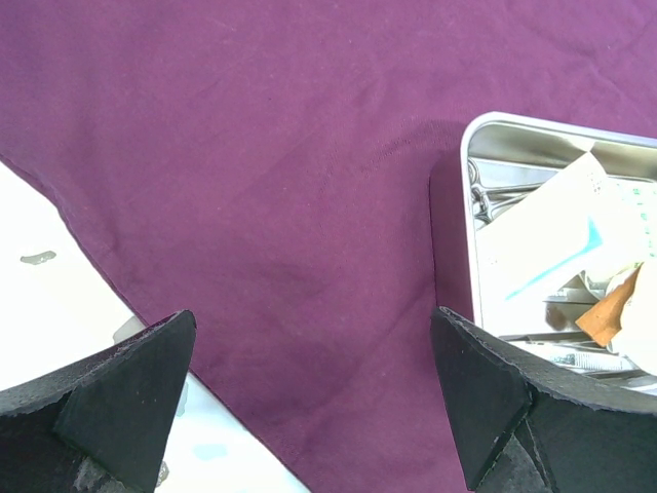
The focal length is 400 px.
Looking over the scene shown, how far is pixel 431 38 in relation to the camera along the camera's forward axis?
0.272m

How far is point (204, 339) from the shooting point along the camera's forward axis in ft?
0.634

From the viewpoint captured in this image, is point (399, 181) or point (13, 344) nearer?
point (13, 344)

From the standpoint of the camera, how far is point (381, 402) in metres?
0.214

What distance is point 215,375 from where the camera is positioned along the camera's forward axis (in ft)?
0.628

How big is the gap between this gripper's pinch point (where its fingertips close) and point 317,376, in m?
0.071

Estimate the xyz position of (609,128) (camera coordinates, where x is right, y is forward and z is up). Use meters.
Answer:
(0.214, 0.309, 0.094)

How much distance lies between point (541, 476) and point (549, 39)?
33.6 cm

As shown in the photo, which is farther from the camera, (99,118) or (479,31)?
(479,31)

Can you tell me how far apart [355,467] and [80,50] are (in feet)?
0.835

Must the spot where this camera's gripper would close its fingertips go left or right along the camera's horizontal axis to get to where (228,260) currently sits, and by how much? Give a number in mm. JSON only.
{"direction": "left", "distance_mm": 46}

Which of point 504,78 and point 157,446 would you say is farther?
point 504,78

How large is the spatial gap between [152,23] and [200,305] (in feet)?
0.511

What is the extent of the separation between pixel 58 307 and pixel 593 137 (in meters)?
0.309

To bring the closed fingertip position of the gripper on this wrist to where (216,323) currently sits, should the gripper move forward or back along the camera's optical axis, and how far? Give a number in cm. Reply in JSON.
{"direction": "forward", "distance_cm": 4.8}

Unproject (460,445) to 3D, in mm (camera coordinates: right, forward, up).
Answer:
(37, 117, -58)

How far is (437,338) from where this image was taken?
14.0 cm

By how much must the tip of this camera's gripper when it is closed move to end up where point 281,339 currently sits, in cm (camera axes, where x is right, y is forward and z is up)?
(-1.9, 5.6, -2.1)

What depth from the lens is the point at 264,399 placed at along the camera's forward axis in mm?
196

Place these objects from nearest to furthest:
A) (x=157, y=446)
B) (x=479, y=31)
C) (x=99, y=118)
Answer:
(x=157, y=446), (x=99, y=118), (x=479, y=31)

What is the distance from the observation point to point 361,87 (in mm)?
248

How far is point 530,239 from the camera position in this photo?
245 mm

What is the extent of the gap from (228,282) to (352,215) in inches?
3.09

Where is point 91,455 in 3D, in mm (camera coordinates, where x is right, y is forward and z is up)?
(-51, 83, -43)

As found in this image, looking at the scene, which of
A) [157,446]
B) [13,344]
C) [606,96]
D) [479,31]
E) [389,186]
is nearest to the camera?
[157,446]

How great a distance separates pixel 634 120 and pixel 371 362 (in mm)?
295

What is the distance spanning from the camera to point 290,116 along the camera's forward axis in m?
0.230
